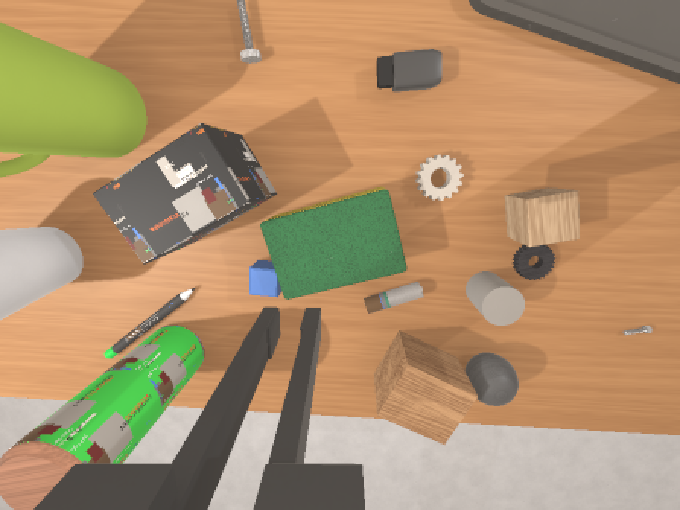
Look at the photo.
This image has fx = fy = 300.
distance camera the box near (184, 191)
It's about 19.0 cm away.
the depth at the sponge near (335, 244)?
The sponge near (335, 244) sits about 22.4 cm away.
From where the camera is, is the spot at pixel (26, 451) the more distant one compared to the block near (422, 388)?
no
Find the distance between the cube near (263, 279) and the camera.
Around 25.1 cm.
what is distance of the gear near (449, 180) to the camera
23.5 cm from the camera.
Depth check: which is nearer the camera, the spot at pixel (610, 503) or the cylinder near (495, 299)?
The cylinder near (495, 299) is closer to the camera.
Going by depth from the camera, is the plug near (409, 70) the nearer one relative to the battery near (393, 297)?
yes
